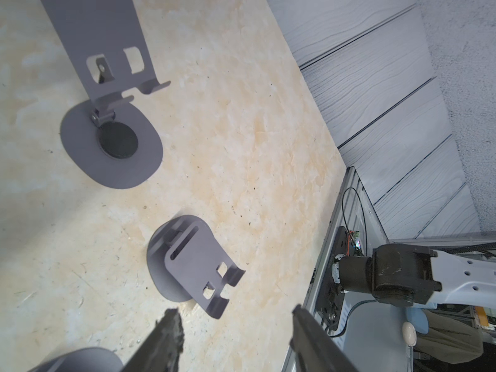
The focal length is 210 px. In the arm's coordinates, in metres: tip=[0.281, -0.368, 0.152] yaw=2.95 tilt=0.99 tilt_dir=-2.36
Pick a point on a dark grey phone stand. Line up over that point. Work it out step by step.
Dark grey phone stand: at (186, 256)
Where the gripper would land: (137, 289)
Offset right in the picture ≈ 0.037 m
Offset up in the picture ≈ 0.028 m
Picture right, in the arm's axes = (cos(yaw), sin(yaw)) = (cos(2.95), sin(2.95)) = (-0.982, 0.190)
Picture up, in the arm's axes = (-sin(yaw), cos(yaw)) = (-0.190, -0.982)
Move = offset right · picture right + offset up · picture up = 0.037 · (-0.982, 0.190) + 0.028 · (-0.190, -0.982) = (-0.042, -0.020) m
Target = tip + move = (0.281, -0.368) + (-0.042, -0.020) = (0.239, -0.388) m
Distance to move = √((-0.042)² + (-0.020)²) = 0.047 m
Lined up to begin with (within 0.02 m)? 0.047 ≥ 0.02, so no
